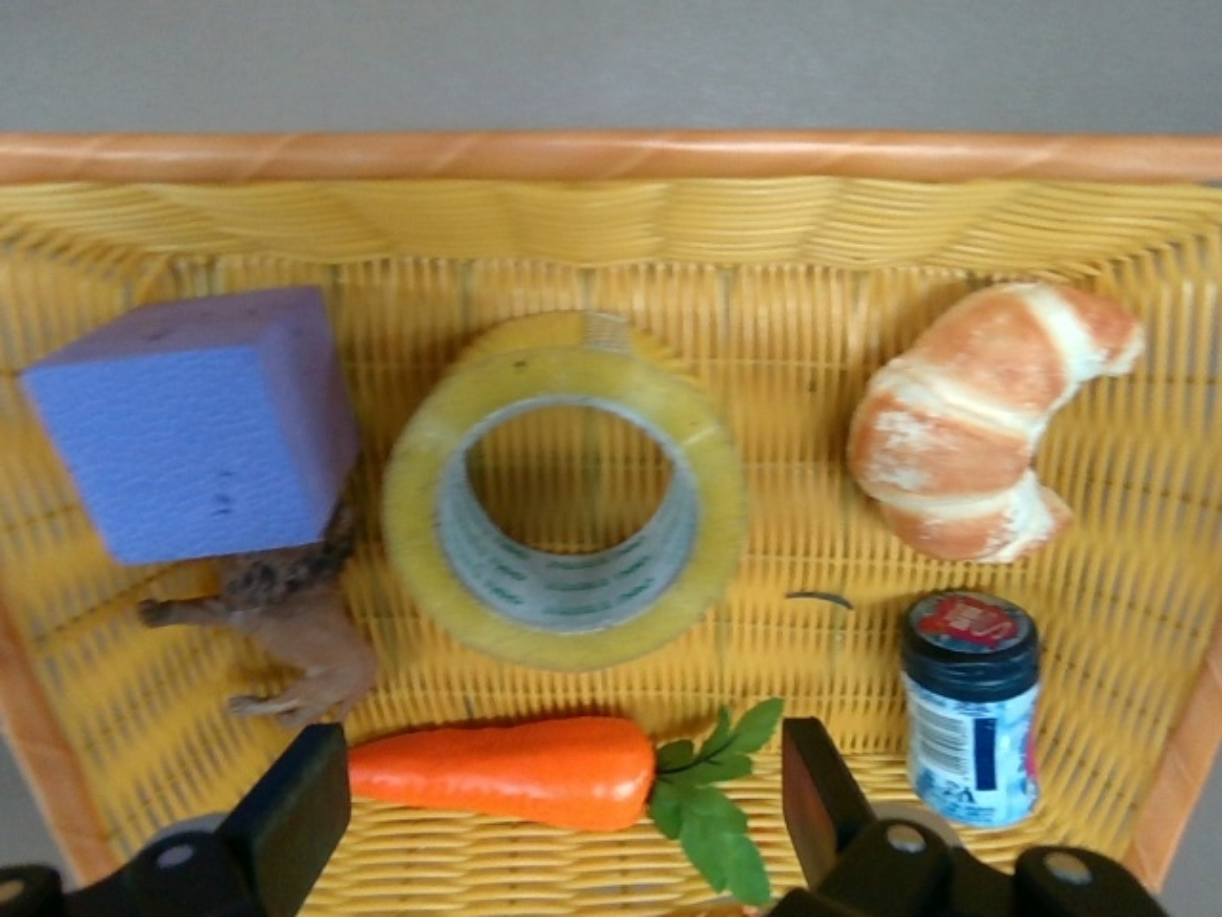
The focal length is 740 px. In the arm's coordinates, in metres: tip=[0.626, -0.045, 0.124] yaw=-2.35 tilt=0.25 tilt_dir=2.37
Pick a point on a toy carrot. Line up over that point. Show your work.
Toy carrot: pixel (579, 772)
Where the gripper would land: (582, 501)
Offset right in the image ≈ -0.003 m
Offset up in the image ≈ -0.104 m
Image right, in the arm's axes = (cos(yaw), sin(yaw)) = (cos(-2.35), sin(-2.35)) = (-0.703, -0.711)
Image up, in the arm's axes = (-sin(yaw), cos(yaw)) = (0.711, -0.703)
Move = offset right · image right + offset up · image up = -0.003 · (-0.703, -0.711) + (-0.104) · (0.711, -0.703) = (-0.072, 0.075) m
New position = tip + move = (0.626, -0.045) + (-0.072, 0.075) = (0.554, 0.030) m
Length of the move = √((-0.072)² + 0.075²) = 0.104 m
Lined up to begin with (within 0.02 m)? 0.104 ≥ 0.02, so no
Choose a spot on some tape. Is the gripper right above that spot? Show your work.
Tape: pixel (569, 612)
Where the gripper would land: (582, 501)
Offset right in the image ≈ -0.004 m
Offset up in the image ≈ -0.023 m
Image right, in the arm's axes = (cos(yaw), sin(yaw)) = (cos(-2.35), sin(-2.35)) = (-0.703, -0.711)
Image up, in the arm's axes = (-sin(yaw), cos(yaw)) = (0.711, -0.703)
Move = offset right · image right + offset up · image up = -0.004 · (-0.703, -0.711) + (-0.023) · (0.711, -0.703) = (-0.014, 0.019) m
New position = tip + move = (0.626, -0.045) + (-0.014, 0.019) = (0.612, -0.026) m
Length of the move = √((-0.014)² + 0.019²) = 0.024 m
Lined up (within 0.02 m)? 0.024 ≥ 0.02, so no
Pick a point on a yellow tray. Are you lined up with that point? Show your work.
Yellow tray: pixel (787, 258)
Where the gripper would land: (582, 501)
Offset right in the image ≈ 0.069 m
Offset up in the image ≈ 0.089 m
Image right, in the arm's axes = (cos(yaw), sin(yaw)) = (cos(-2.35), sin(-2.35)) = (-0.703, -0.711)
Image up, in the arm's axes = (-sin(yaw), cos(yaw)) = (0.711, -0.703)
Move = offset right · image right + offset up · image up = 0.069 · (-0.703, -0.711) + 0.089 · (0.711, -0.703) = (0.015, -0.112) m
New position = tip + move = (0.626, -0.045) + (0.015, -0.112) = (0.641, -0.157) m
Length of the move = √(0.015² + (-0.112)²) = 0.113 m
Lined up (within 0.02 m)? 0.113 ≥ 0.02, so no
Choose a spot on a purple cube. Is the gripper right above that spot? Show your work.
Purple cube: pixel (201, 425)
Where the gripper would land: (582, 501)
Offset right in the image ≈ -0.096 m
Offset up in the image ≈ 0.056 m
Image right, in the arm's axes = (cos(yaw), sin(yaw)) = (cos(-2.35), sin(-2.35)) = (-0.703, -0.711)
Image up, in the arm's axes = (-sin(yaw), cos(yaw)) = (0.711, -0.703)
Move = offset right · image right + offset up · image up = -0.096 · (-0.703, -0.711) + 0.056 · (0.711, -0.703) = (0.107, 0.029) m
New position = tip + move = (0.626, -0.045) + (0.107, 0.029) = (0.733, -0.016) m
Length of the move = √(0.107² + 0.029²) = 0.111 m
Lined up (within 0.02 m)? 0.111 ≥ 0.02, so no
